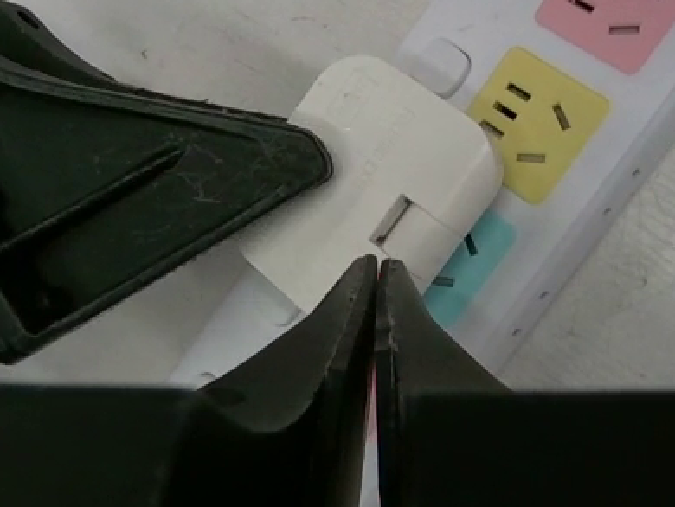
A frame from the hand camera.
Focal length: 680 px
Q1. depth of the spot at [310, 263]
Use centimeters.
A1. 17.7 cm.

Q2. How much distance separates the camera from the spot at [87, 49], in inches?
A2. 12.1 in.

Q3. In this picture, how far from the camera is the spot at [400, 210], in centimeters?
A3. 17.2 cm.

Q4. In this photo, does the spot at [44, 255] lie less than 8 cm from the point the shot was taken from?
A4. No.

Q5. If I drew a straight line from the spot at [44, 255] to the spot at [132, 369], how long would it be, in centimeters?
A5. 11.4 cm.

